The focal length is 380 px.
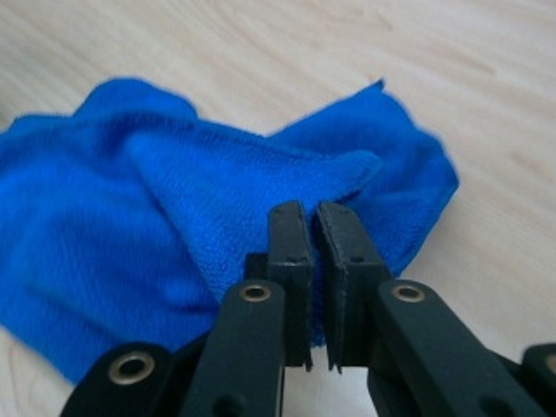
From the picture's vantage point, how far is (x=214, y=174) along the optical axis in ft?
0.504

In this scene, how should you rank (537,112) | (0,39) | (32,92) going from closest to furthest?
(537,112) < (32,92) < (0,39)

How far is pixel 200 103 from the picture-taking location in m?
0.228

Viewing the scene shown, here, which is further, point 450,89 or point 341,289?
point 450,89

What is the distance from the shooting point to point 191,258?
0.136 m

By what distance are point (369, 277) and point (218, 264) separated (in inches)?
2.22

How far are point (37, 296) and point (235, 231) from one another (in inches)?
2.95

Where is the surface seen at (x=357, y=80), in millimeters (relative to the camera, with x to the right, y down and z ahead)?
(48, -78, 231)

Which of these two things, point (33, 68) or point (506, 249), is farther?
point (33, 68)

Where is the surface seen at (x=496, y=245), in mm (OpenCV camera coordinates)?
(100, 17, 173)

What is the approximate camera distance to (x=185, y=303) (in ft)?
0.413

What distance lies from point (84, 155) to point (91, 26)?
0.161 meters

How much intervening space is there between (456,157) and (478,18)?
4.89 inches

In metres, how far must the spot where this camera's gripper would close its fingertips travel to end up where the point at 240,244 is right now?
0.024

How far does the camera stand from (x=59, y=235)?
5.32 inches

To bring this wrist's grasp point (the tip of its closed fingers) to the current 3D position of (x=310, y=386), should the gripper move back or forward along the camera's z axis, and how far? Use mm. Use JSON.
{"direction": "forward", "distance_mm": 35}

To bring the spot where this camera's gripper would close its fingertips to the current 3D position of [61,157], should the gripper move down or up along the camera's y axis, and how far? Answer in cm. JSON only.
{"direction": "up", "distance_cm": 2.9}

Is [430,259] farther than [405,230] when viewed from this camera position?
Yes

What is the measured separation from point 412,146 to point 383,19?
131 mm

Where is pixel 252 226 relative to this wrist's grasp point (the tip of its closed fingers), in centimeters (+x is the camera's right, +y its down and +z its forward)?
(-1.7, 0.0, 1.8)

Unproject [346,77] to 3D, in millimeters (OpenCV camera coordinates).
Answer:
(42, -81, 233)

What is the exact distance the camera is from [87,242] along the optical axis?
13.6 centimetres

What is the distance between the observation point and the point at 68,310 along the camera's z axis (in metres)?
0.130

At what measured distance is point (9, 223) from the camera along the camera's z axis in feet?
0.483

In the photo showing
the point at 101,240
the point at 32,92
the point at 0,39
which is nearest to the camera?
the point at 101,240

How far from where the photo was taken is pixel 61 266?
0.130 meters
